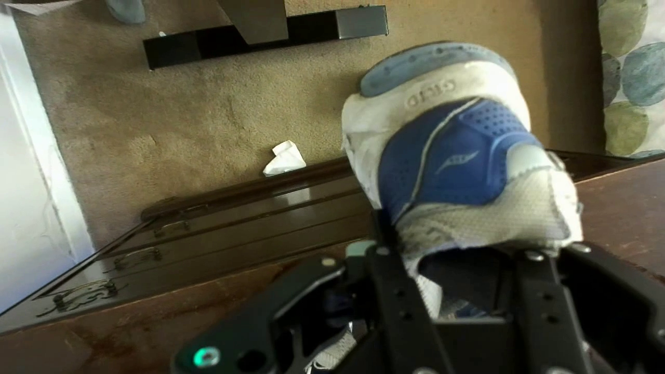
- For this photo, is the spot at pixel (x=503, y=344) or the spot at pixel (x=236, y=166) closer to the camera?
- The spot at pixel (x=503, y=344).
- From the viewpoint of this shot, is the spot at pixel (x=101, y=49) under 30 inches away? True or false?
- False.
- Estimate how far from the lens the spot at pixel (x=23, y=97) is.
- 40.7 inches.
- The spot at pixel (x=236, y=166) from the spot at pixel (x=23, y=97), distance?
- 23.0 inches.
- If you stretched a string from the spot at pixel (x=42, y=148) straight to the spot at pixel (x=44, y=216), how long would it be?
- 7.6 inches.
